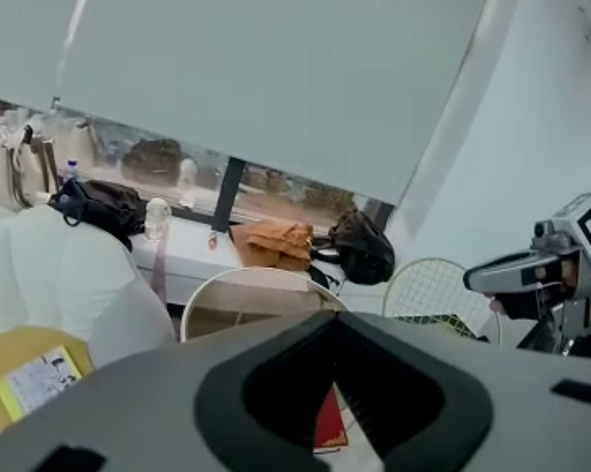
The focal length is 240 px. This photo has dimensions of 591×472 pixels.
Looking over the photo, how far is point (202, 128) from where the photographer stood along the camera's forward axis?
2.977ft

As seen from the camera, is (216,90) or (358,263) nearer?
(216,90)

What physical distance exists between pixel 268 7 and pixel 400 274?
1177 mm

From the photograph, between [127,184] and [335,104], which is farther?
[127,184]

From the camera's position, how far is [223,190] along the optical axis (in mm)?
1112

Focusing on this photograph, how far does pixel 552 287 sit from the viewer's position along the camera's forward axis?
194mm

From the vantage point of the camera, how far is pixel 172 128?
0.886m

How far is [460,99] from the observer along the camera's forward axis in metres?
0.964

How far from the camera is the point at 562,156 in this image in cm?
55.3

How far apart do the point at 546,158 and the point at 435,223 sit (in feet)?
1.908

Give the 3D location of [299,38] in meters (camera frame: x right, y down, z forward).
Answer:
(-0.008, -0.767, 0.777)

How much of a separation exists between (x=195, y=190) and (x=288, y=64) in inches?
34.40

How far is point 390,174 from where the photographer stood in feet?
3.866

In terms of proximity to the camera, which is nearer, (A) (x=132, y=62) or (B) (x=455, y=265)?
(A) (x=132, y=62)

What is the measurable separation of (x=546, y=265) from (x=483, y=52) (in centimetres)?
134.0

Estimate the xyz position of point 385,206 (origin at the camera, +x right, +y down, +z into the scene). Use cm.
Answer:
(52.5, -16.5, 136.5)

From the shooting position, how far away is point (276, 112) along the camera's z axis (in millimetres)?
923

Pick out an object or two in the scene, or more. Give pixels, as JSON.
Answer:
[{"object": "red book", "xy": [328, 420]}]
